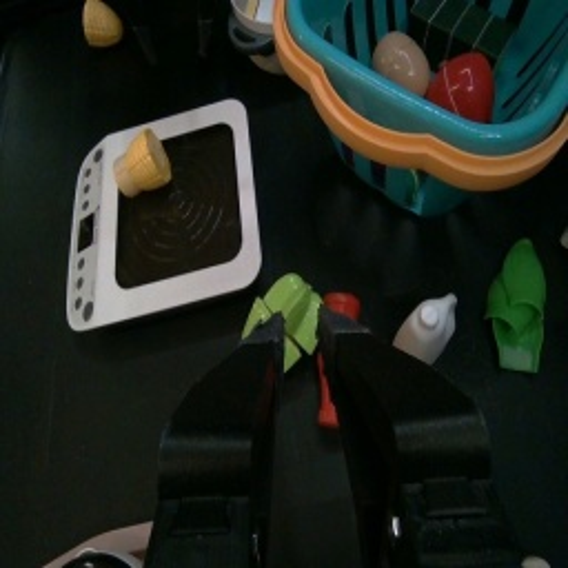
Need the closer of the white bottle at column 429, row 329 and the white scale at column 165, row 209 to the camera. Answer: The white bottle
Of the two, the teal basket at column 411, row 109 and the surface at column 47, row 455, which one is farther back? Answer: The surface at column 47, row 455
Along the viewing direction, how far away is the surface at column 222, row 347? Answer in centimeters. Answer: 28.8 cm
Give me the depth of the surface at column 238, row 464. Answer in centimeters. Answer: 6.4 cm
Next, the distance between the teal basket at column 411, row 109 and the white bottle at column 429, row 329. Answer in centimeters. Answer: 10.2 cm
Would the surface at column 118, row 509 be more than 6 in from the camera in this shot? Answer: Yes
